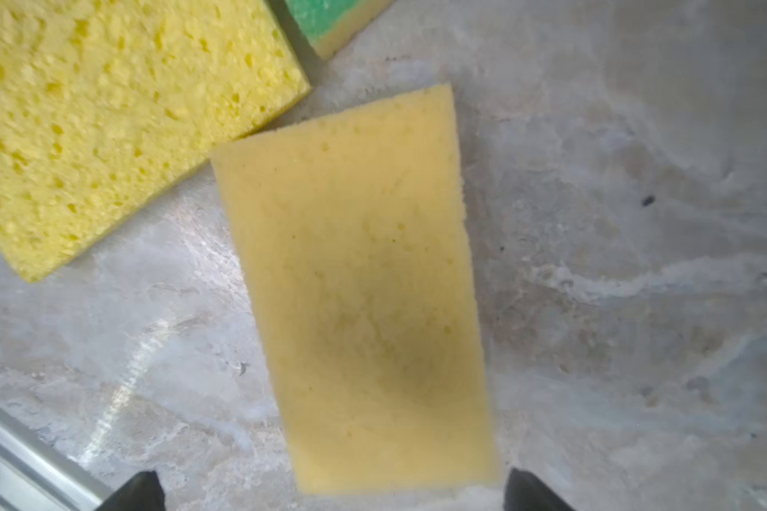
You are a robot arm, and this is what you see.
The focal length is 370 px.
The separation between the fingertips and the pale yellow sponge at 60,79 measures thirteen centimetres.
